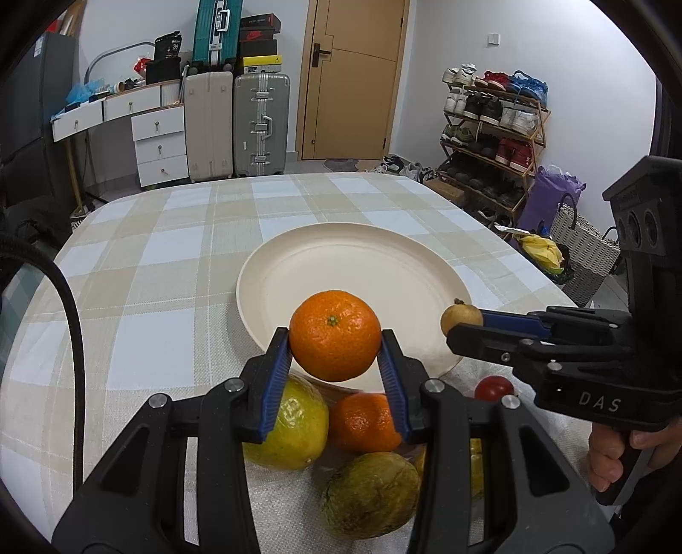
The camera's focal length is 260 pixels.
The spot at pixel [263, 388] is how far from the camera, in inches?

3.0

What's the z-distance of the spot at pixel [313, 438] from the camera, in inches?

4.4

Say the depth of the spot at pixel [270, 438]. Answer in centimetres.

10.5

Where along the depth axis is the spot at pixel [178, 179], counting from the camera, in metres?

1.635

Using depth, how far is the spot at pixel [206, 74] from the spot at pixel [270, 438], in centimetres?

201.0

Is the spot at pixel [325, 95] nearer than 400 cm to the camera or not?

Yes

